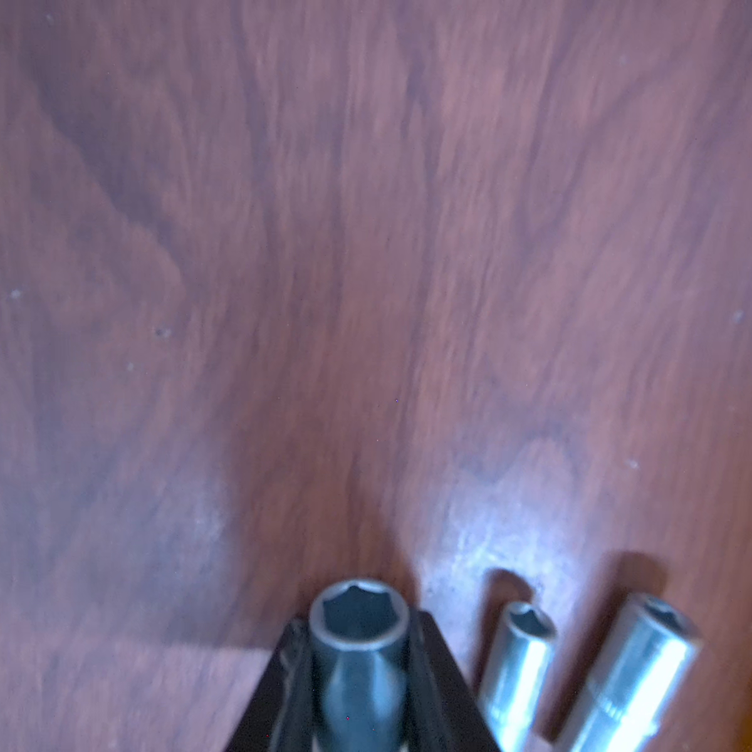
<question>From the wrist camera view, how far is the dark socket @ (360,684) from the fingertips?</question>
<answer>1.8 cm</answer>
